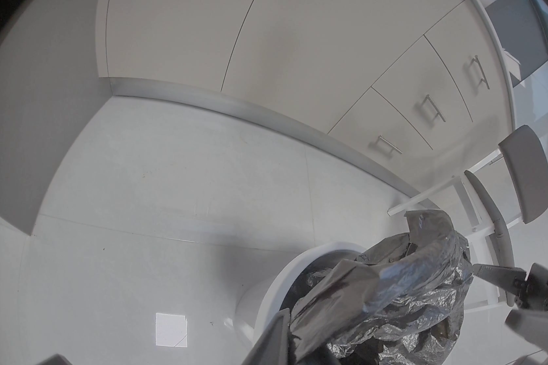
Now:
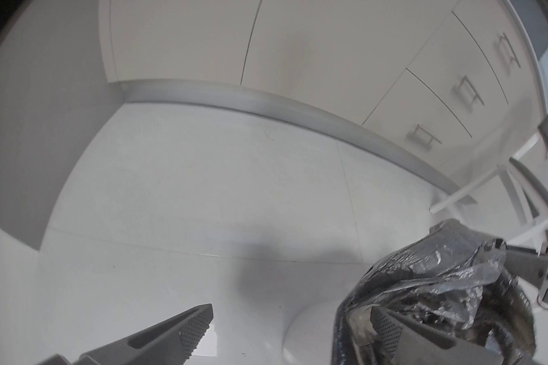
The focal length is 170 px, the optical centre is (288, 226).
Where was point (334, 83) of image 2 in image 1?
[304, 96]
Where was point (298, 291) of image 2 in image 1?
[259, 274]
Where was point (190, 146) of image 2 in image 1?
[171, 145]
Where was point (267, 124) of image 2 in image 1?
[242, 126]
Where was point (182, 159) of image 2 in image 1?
[165, 157]
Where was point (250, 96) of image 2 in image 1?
[229, 100]
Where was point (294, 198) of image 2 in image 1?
[261, 196]
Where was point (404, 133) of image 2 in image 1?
[366, 143]
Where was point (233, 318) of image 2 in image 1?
[205, 294]
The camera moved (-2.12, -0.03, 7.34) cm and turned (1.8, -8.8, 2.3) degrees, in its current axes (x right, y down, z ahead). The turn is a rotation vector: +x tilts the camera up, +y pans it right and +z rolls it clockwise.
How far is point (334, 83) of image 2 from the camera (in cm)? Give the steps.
Same point in image 1: (304, 96)
Lens distortion: too large to triangulate
Depth by eye ≈ 35.4 cm
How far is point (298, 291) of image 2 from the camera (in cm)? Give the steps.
Same point in image 1: (259, 274)
Lens distortion: small
With the camera's turn undone = (259, 274) rotated by (-1.8, 8.8, -2.3) degrees = (287, 280)
Shift in x = 287 - 298 = -11 px
Pixels from centre = 287 - 288 = -1 px
Depth = (focal length * move right - pixels from centre * move ahead) / shift = (170 * (-2.12) - (-1) * 7.34) / (-11) = (-360.4 - (-7.34)) / (-11) = -353.06 / (-11) = 32.1 cm
